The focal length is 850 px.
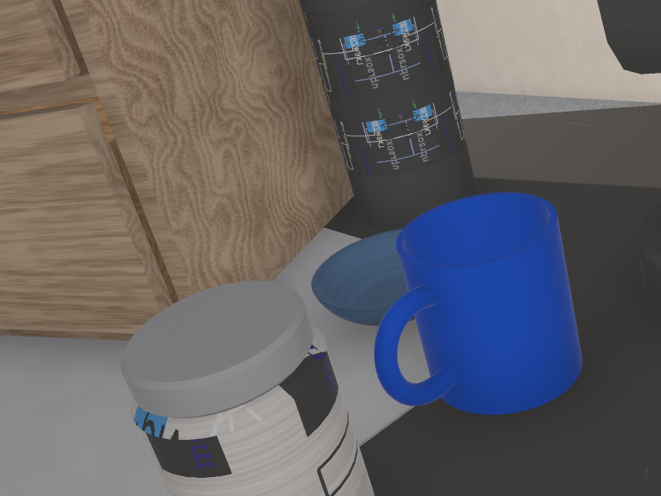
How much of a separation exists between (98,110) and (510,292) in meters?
0.524

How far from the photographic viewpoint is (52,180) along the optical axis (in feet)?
1.588

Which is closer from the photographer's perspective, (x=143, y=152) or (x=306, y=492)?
(x=306, y=492)

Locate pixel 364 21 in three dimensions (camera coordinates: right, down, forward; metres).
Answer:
(0.021, -0.141, 0.529)

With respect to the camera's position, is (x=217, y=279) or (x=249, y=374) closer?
(x=249, y=374)

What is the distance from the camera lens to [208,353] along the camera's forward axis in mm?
288

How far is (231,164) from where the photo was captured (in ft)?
1.743

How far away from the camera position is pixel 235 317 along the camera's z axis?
12.07 inches

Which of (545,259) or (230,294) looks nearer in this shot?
(230,294)

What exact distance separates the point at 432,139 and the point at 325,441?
12.15 inches

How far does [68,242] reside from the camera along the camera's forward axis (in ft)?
1.656

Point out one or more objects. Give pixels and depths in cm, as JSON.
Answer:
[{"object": "mug", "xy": [484, 308], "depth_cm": 35.6}, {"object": "jar", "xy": [242, 398], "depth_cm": 27.9}]

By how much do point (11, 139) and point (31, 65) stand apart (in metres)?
0.055

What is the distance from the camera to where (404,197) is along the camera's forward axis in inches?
22.80

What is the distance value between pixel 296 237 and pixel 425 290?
0.242 meters

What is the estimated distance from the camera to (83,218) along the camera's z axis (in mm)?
488

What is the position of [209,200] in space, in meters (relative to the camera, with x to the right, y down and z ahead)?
(-0.073, -0.029, 0.512)

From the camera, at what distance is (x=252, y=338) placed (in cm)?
29.0
